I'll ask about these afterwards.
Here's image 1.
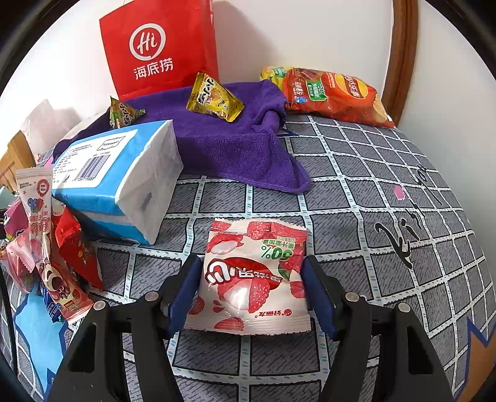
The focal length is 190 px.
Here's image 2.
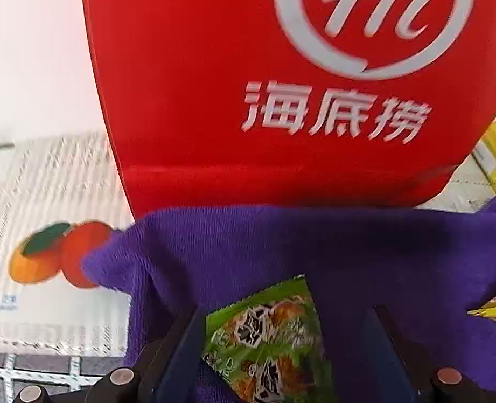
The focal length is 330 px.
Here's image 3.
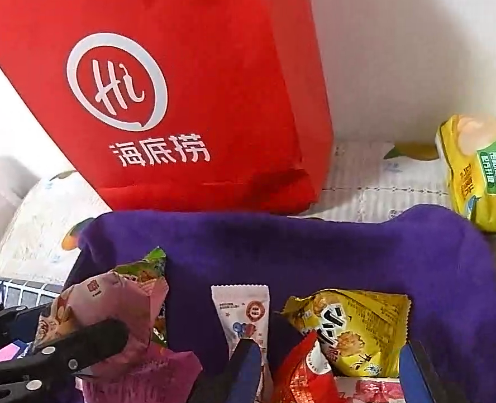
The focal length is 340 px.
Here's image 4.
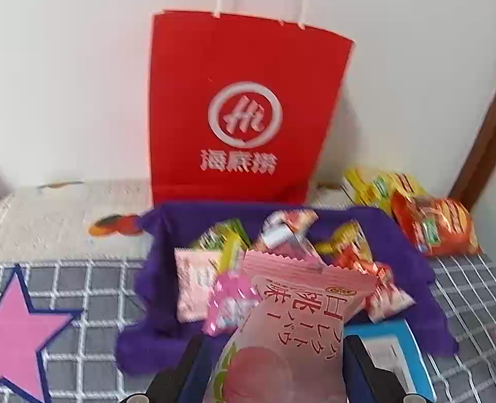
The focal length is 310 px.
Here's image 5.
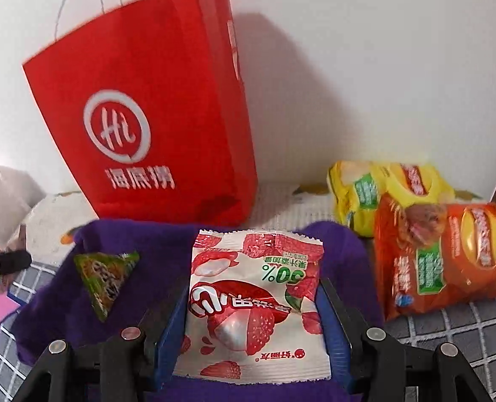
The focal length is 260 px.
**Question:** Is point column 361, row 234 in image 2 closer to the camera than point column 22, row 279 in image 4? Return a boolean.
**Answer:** True

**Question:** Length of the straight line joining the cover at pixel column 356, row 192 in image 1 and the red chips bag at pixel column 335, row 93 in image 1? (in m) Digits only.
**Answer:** 0.189

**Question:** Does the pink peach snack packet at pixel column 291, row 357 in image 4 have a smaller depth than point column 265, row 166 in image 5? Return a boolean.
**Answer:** True

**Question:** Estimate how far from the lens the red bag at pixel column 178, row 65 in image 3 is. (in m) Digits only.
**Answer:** 0.189

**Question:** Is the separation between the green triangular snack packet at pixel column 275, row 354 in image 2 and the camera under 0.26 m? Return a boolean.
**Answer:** True

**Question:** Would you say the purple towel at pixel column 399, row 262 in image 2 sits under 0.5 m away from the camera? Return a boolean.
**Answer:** True

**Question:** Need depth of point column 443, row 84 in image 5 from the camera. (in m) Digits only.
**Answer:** 0.256

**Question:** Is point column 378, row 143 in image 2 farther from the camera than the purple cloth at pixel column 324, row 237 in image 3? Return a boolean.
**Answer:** False

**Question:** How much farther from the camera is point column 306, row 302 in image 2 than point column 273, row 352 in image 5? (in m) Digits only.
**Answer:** 0.068

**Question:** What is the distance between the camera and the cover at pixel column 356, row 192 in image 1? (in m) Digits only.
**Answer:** 0.152

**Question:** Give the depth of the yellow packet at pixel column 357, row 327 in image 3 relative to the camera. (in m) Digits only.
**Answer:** 0.164

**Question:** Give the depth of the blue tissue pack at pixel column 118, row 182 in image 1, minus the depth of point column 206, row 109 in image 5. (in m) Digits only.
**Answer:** -0.122

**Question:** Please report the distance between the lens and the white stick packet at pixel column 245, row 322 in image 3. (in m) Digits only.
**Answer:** 0.198

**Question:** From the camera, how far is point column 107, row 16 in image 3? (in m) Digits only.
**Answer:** 0.170

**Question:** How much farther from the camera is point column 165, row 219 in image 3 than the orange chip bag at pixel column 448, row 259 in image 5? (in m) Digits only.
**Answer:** 0.106

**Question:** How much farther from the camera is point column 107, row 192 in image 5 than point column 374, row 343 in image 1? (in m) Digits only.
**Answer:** 0.227

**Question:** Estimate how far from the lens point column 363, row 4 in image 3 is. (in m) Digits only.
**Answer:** 0.240

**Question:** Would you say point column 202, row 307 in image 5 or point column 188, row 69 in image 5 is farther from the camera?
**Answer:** point column 188, row 69 in image 5

